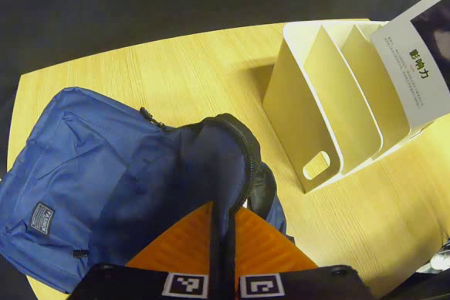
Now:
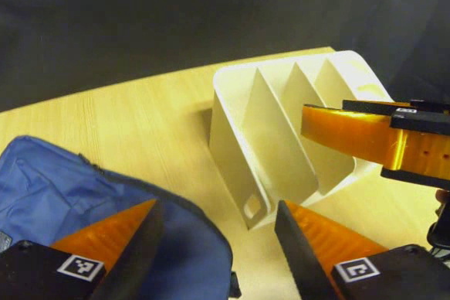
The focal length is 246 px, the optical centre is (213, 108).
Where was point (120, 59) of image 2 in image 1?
[169, 14]
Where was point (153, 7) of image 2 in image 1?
out of view
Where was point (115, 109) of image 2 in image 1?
[162, 65]
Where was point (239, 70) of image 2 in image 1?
[305, 27]
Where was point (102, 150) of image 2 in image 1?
[151, 107]
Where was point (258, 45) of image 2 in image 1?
[304, 10]
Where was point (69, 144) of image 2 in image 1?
[114, 102]
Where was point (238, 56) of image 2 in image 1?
[284, 20]
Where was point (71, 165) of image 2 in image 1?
[128, 119]
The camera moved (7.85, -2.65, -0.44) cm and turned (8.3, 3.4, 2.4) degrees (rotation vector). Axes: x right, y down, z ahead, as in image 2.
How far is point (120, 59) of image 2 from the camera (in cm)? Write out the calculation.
Match in image 1: (169, 14)
Lens distortion: too large to triangulate
Depth ≈ 52.6 cm
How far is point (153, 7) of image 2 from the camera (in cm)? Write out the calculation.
Match in image 1: out of view, so can't triangulate
Depth ≈ 43.7 cm
